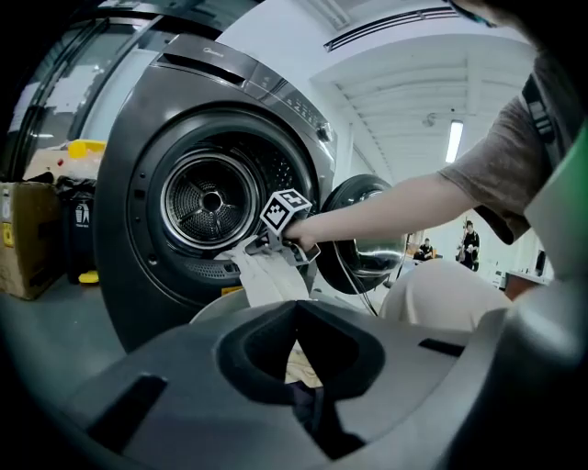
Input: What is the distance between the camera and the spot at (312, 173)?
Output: Approximately 40.1 centimetres
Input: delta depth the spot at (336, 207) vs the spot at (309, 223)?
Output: Approximately 12.9 centimetres
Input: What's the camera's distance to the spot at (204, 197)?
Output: Approximately 60.1 centimetres
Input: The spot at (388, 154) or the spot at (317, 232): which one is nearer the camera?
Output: The spot at (317, 232)
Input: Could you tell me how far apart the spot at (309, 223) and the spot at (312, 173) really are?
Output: Approximately 20.3 centimetres
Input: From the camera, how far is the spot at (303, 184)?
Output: Approximately 39.8 centimetres
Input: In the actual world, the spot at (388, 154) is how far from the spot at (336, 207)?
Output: Approximately 380.2 centimetres
